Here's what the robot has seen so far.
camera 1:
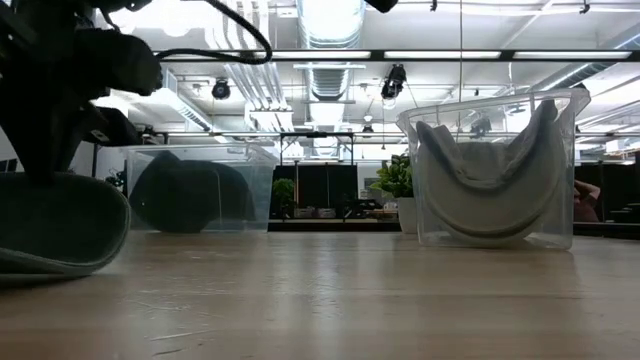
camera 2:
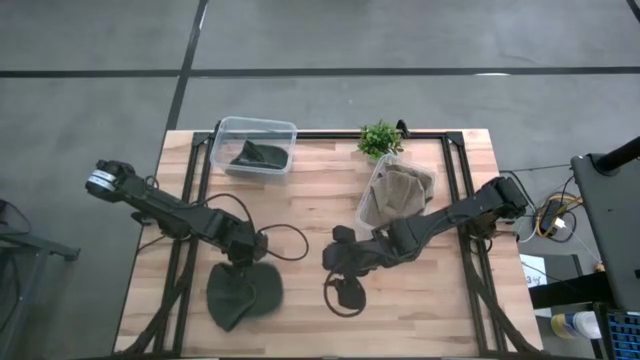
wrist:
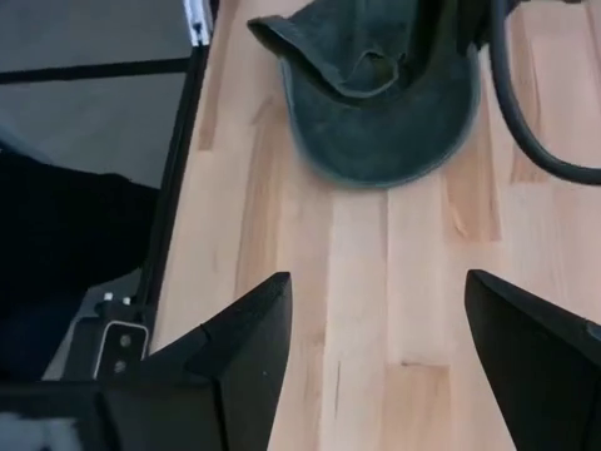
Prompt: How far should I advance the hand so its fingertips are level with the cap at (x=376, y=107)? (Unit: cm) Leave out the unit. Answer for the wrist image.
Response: 26.9

